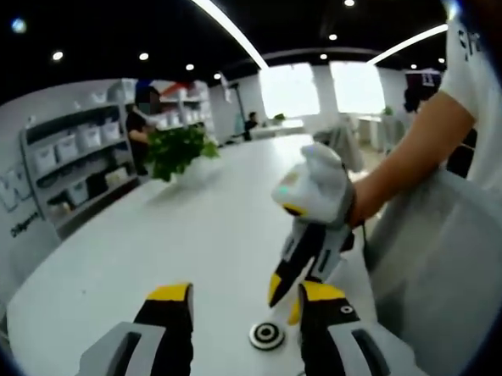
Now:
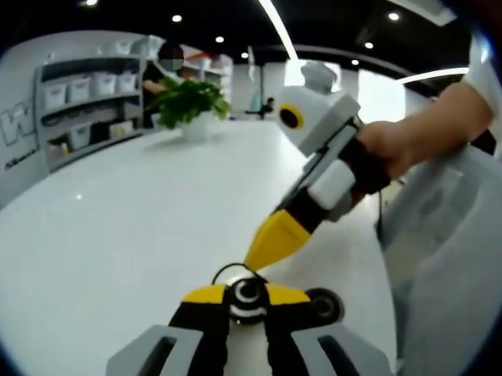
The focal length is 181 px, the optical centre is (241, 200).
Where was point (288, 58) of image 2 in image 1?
[259, 68]
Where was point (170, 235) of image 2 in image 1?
[202, 300]
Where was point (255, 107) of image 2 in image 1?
[240, 130]
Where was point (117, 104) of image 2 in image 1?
[106, 152]
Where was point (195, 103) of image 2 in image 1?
[184, 154]
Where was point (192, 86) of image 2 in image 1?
[177, 135]
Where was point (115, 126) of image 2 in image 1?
[110, 175]
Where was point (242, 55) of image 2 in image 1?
[214, 76]
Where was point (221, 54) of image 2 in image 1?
[195, 81]
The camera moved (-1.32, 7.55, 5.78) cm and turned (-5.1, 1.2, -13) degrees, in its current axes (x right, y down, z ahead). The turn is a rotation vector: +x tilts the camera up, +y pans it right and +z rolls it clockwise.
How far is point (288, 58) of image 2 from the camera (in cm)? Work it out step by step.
Match in image 1: (259, 68)
Lens distortion: too large to triangulate
Depth by eye ≈ 374.6 cm
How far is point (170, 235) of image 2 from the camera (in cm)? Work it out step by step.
Match in image 1: (202, 300)
Lens distortion: too large to triangulate
Depth by eye ≈ 20.7 cm
